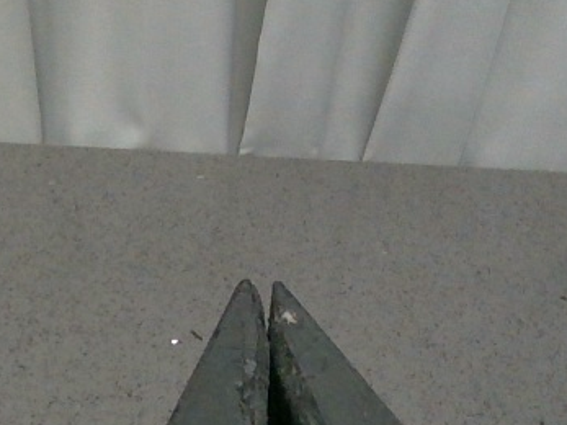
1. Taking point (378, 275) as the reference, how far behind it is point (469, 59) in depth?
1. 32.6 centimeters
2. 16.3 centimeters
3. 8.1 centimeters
3.
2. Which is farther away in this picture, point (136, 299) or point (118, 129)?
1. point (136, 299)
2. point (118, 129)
2.
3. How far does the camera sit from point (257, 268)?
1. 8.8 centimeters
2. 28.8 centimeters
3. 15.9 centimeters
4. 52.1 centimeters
4.
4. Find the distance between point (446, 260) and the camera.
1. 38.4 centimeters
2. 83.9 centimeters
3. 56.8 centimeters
3.
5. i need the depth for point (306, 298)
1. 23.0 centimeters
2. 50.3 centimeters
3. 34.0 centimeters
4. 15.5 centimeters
2.
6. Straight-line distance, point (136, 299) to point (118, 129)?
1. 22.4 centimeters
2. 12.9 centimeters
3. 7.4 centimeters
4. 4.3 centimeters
1.
